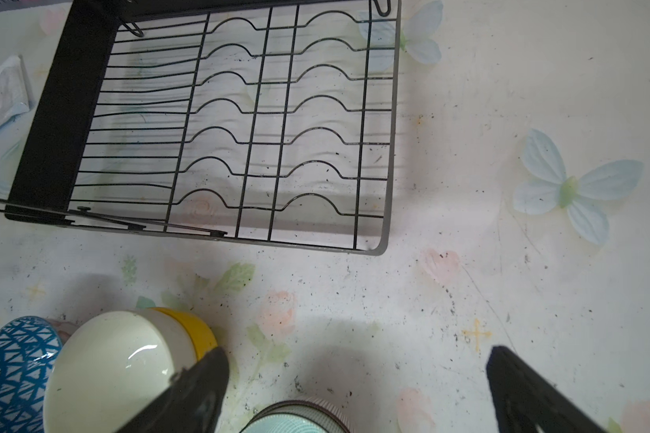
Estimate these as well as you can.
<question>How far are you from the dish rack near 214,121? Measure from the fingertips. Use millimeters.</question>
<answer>337</answer>
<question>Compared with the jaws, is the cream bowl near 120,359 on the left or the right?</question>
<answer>left</answer>
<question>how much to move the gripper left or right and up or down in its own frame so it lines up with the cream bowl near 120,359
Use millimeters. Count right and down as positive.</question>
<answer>[-197, 115]</answer>
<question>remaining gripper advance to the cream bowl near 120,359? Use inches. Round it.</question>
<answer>3</answer>
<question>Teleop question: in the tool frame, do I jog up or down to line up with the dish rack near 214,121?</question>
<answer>up</answer>
